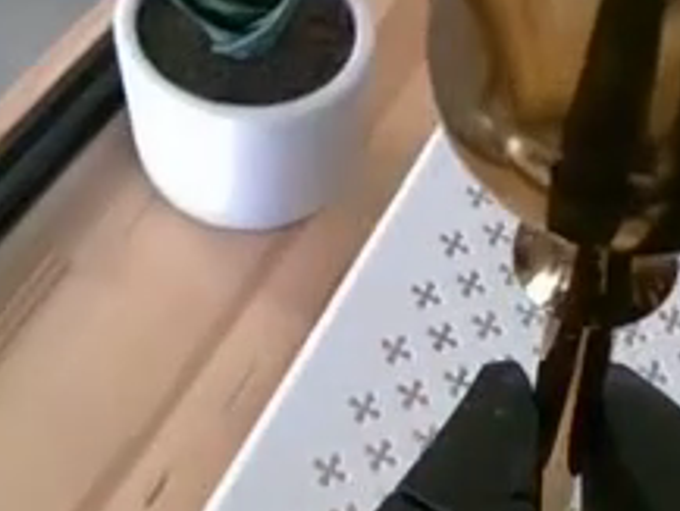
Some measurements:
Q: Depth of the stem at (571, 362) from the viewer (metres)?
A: 0.094 m
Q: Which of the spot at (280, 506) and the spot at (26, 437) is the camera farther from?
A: The spot at (26, 437)
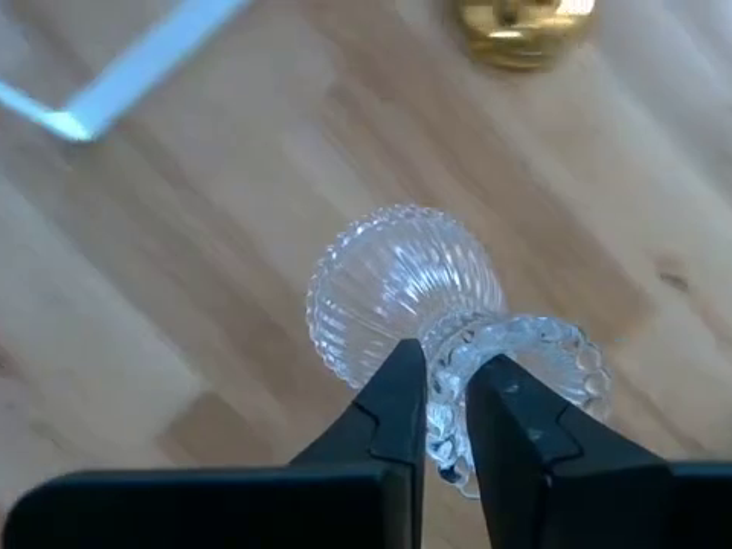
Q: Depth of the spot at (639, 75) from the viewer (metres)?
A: 0.217 m
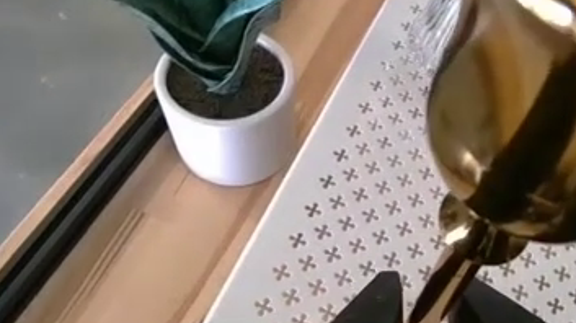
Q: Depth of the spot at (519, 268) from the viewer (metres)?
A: 0.218 m
